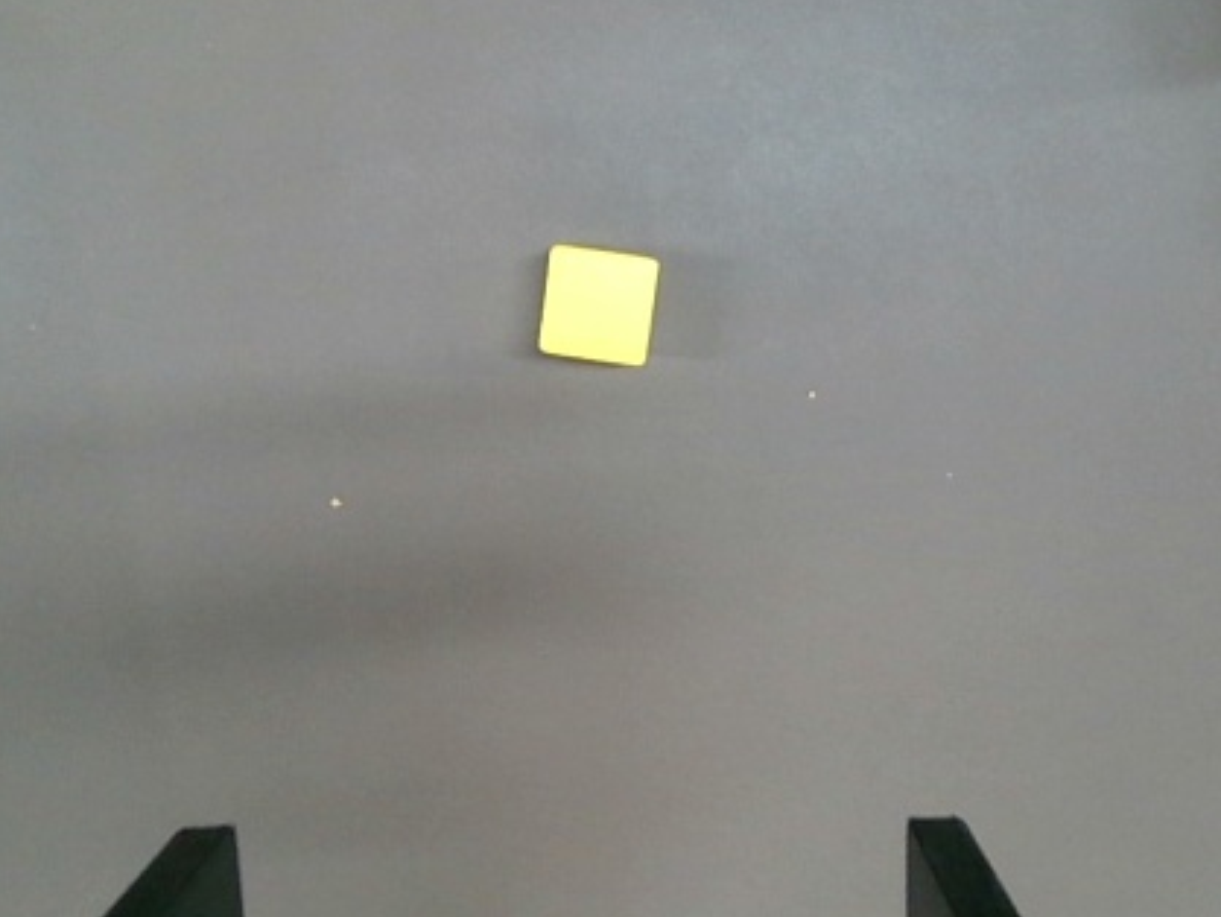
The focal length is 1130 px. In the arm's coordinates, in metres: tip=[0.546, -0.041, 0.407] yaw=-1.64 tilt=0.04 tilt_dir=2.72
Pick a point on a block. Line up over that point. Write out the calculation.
Block: at (600, 293)
Spot straight below the gripper: (631, 425)
Offset right in the picture ≈ -0.013 m
Offset up in the picture ≈ 0.067 m
Picture right, in the arm's axes = (cos(yaw), sin(yaw)) = (cos(-1.64), sin(-1.64)) = (-0.069, -0.998)
Picture up, in the arm's axes = (-sin(yaw), cos(yaw)) = (0.998, -0.069)
Move = offset right * picture right + offset up * picture up = -0.013 * (-0.069, -0.998) + 0.067 * (0.998, -0.069) = (0.068, 0.008) m
Goal = tip + move = (0.546, -0.041) + (0.068, 0.008) = (0.614, -0.033) m
Distance to move = sqrt(0.068^2 + 0.008^2) = 0.068 m
Lined up already (within 0.02 m)? 0.068 >= 0.02, so no
